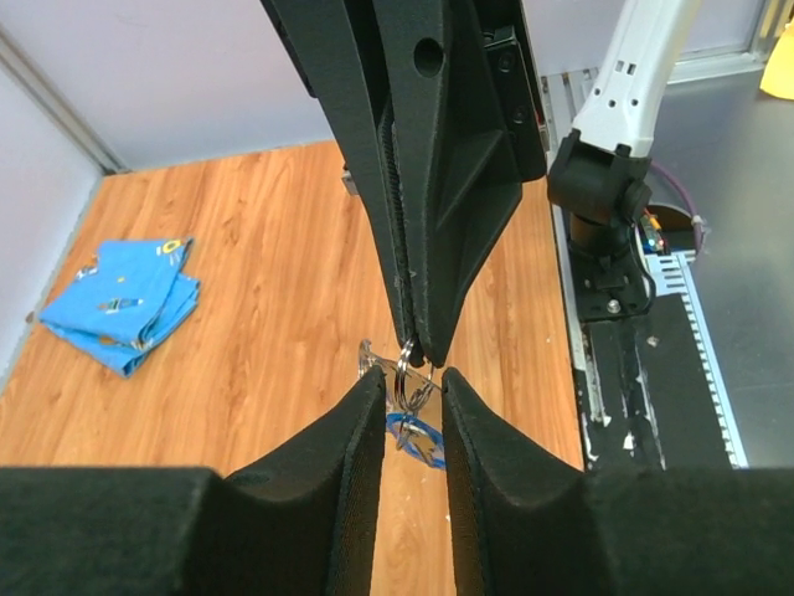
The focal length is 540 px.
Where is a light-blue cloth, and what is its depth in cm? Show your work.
Position in the image: (125, 303)
Edges: (83, 349), (181, 238)
Apparent size = sqrt((181 - 83)**2 + (349 - 238)**2) = 148 px
Real size ~ 18.9 cm
Distance = focal length * real size / apparent size = 540 * 18.9 / 148 = 69.0 cm
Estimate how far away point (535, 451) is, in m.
0.09
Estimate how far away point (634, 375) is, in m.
0.51
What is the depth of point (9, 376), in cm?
69.5
